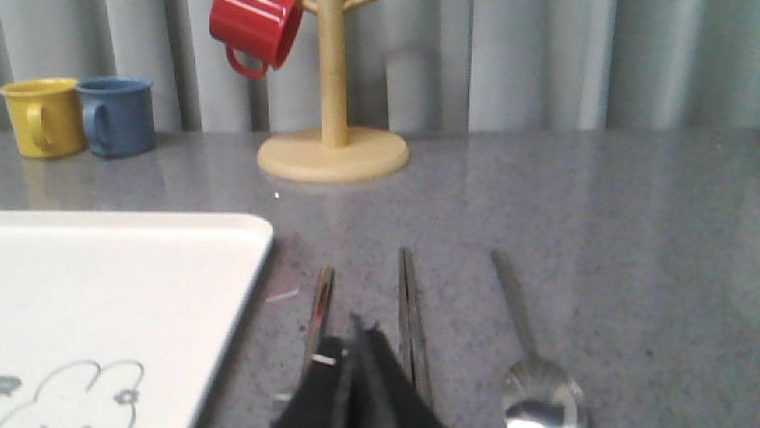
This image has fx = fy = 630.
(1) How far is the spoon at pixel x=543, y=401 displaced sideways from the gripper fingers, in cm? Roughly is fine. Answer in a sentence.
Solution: Compared with the fingertips, the spoon at pixel x=543, y=401 sits off to the side by 9 cm right.
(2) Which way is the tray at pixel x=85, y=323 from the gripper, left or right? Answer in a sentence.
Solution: Measured against the claw, the tray at pixel x=85, y=323 lies left.
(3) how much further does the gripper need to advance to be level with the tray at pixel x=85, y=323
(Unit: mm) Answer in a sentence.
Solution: Along the gripper's pointing direction, the tray at pixel x=85, y=323 lies ahead of the fingertips by 212 mm.
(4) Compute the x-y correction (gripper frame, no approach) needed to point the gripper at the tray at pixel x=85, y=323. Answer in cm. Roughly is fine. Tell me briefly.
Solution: The gripper should go 15 cm left and 11 cm down.
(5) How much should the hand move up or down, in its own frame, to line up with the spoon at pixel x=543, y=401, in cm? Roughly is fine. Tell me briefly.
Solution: It's 11 cm down.
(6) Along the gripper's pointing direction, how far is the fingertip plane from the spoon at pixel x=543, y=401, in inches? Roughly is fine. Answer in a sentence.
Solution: Along where the gripper points, the separation between its tips and the spoon at pixel x=543, y=401 is 6 in.
